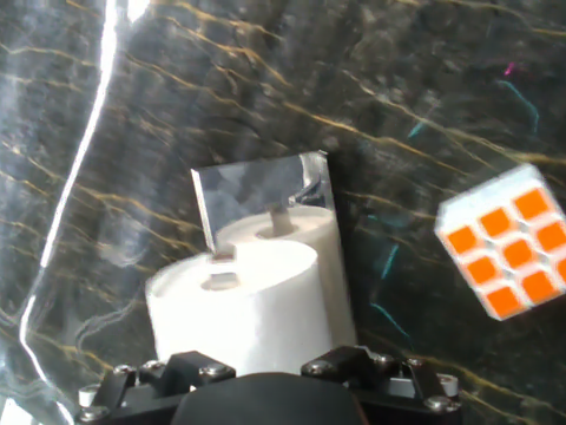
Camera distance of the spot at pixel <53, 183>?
That's 42.6 centimetres.
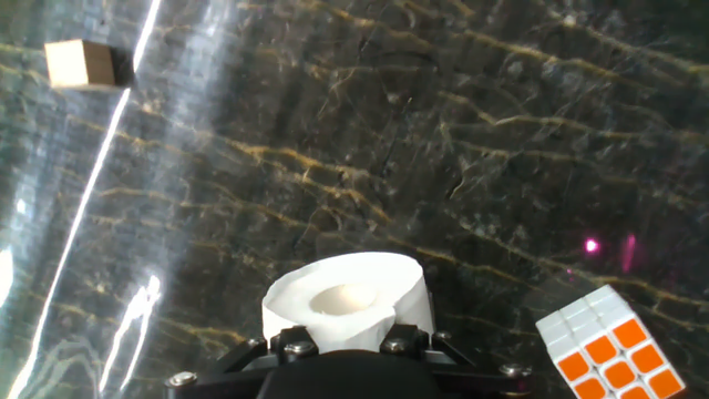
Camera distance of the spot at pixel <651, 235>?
That's 33.6 centimetres.
